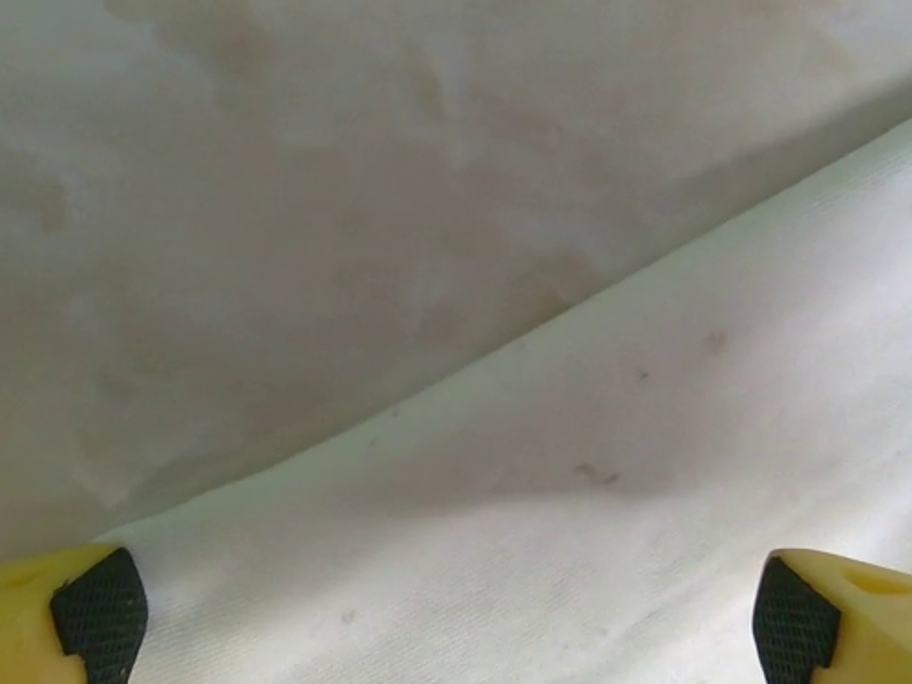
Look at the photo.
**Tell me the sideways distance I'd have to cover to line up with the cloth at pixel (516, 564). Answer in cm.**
right by 1.1

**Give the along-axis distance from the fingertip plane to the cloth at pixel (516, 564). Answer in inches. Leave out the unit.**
0.5

